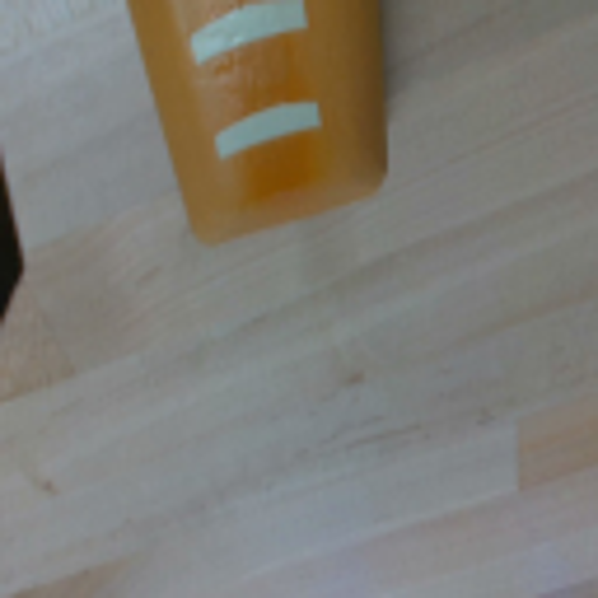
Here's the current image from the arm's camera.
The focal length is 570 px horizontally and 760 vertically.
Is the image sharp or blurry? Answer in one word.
Blurry
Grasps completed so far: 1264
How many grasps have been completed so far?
1264 grasps
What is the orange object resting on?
It is resting on a light wooden surface.
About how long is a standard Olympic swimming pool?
An Olympic swimming pool is about 50 metres long.
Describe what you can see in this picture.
An orange object with pale strips on it lies on a light wooden surface, with a dark shape at the left edge.
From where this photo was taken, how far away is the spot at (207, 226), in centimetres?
~12.3 centimetres
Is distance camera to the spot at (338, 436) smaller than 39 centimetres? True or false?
True
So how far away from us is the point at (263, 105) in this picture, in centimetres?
~10.6 centimetres
